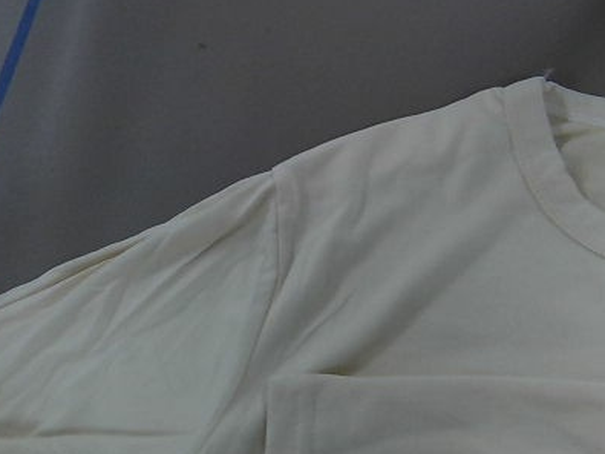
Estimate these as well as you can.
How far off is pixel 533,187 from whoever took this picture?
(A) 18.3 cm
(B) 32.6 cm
B
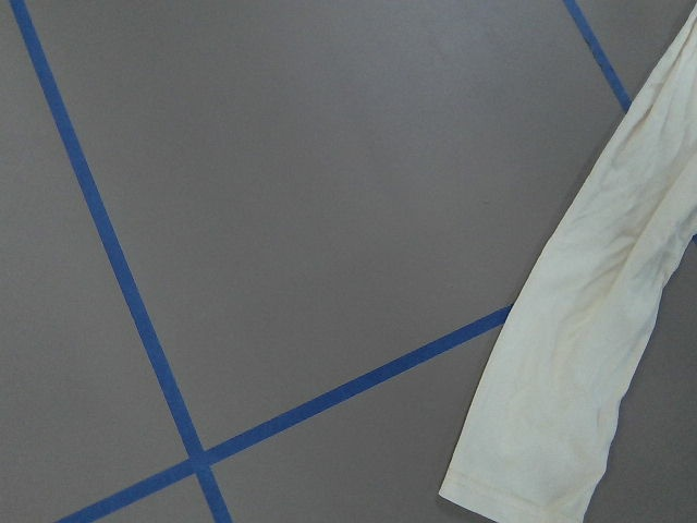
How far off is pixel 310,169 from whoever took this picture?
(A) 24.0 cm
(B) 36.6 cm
B
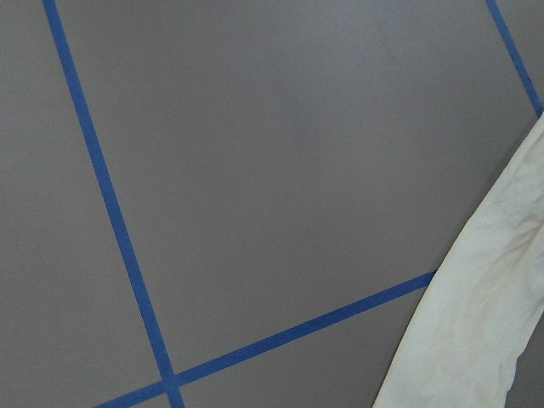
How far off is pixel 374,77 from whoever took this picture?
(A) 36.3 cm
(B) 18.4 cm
A
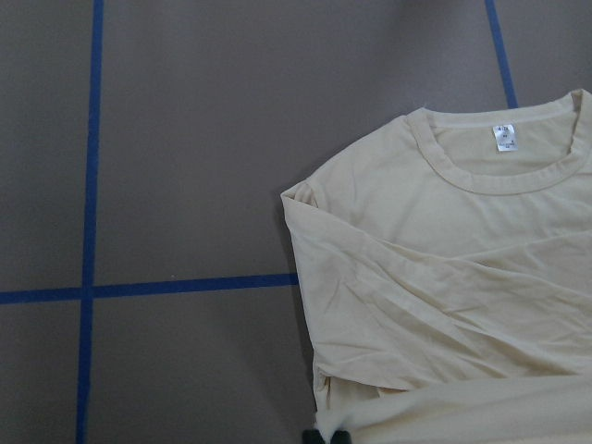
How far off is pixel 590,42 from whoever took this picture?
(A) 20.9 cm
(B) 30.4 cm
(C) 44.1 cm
C
